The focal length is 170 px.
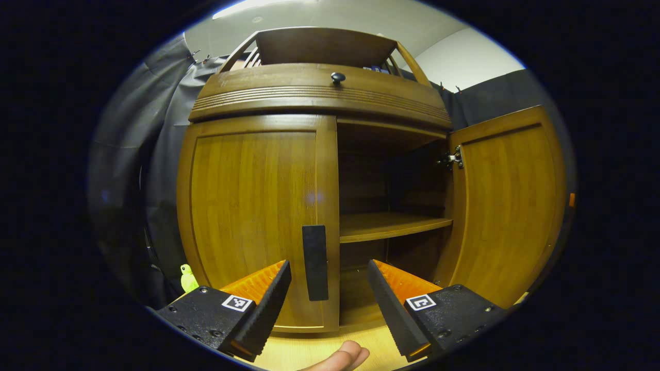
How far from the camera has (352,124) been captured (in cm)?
25.3

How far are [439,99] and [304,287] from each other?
511mm

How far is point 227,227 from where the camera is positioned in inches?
7.54

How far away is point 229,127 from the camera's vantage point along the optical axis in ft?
0.66

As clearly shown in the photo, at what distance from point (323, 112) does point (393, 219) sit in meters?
0.30

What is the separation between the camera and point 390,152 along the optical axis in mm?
470

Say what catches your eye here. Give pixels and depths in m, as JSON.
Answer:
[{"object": "wooden shoe cabinet", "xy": [309, 98], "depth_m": 0.219}]

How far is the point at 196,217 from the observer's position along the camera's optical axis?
0.18 meters

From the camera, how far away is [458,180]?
26.4cm

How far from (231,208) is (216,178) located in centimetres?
5.3

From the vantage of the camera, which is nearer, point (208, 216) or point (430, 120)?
point (208, 216)

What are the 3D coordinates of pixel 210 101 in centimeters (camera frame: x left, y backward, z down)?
(20.9, -19.3, -17.3)

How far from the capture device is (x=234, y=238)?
0.631 feet

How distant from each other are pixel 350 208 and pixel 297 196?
15.14 inches

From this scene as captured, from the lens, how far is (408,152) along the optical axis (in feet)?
1.44

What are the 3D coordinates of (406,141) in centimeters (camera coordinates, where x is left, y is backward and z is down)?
(-17.8, -33.8, -12.3)

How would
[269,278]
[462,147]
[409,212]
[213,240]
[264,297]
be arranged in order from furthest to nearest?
1. [409,212]
2. [462,147]
3. [213,240]
4. [269,278]
5. [264,297]

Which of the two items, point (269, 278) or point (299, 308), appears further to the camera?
point (299, 308)
